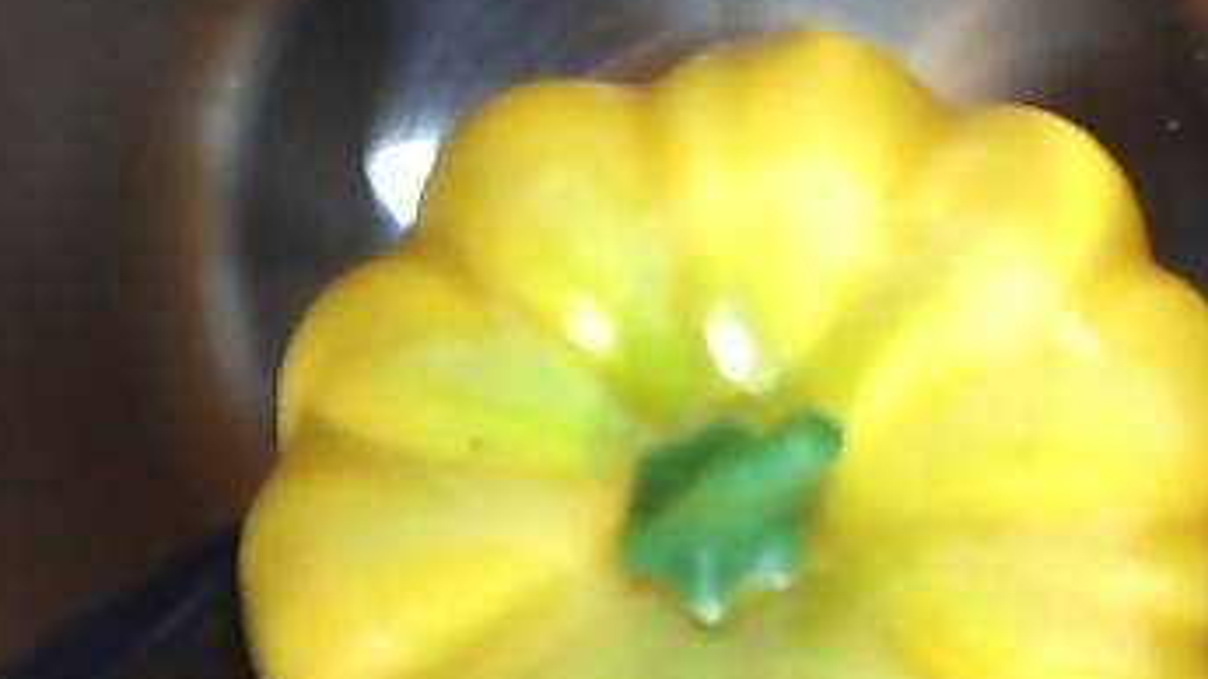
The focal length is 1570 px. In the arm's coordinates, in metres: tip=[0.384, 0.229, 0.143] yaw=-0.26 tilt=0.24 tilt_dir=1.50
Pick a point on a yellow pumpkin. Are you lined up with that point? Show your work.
Yellow pumpkin: at (744, 554)
Going straight down, the gripper lands at: (748, 573)
Offset right in the image ≈ 0.001 m
Offset up in the image ≈ 0.009 m
Image right, in the arm's axes = (cos(yaw), sin(yaw)) = (cos(-0.26), sin(-0.26)) = (0.966, -0.257)
Image up, in the arm's axes = (-sin(yaw), cos(yaw)) = (0.257, 0.966)
Move = offset right × image right + offset up × image up = 0.001 × (0.966, -0.257) + 0.009 × (0.257, 0.966) = (0.003, 0.008) m
New position = tip + move = (0.384, 0.229) + (0.003, 0.008) = (0.387, 0.237) m
Length of the move = √(0.003² + 0.008²) = 0.009 m
Lined up (within 0.02 m)? 0.009 < 0.02, so yes
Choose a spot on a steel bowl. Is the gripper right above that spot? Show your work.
Steel bowl: at (12, 57)
Going straight down, the gripper lands at: (748, 573)
Offset right in the image ≈ -0.067 m
Offset up in the image ≈ 0.038 m
Image right, in the arm's axes = (cos(yaw), sin(yaw)) = (cos(-0.26), sin(-0.26)) = (0.966, -0.257)
Image up, in the arm's axes = (-sin(yaw), cos(yaw)) = (0.257, 0.966)
Move = offset right × image right + offset up × image up = -0.067 × (0.966, -0.257) + 0.038 × (0.257, 0.966) = (-0.055, 0.054) m
New position = tip + move = (0.384, 0.229) + (-0.055, 0.054) = (0.329, 0.283) m
Length of the move = √((-0.055)² + 0.054²) = 0.077 m
Lined up (within 0.02 m)? 0.077 ≥ 0.02, so no
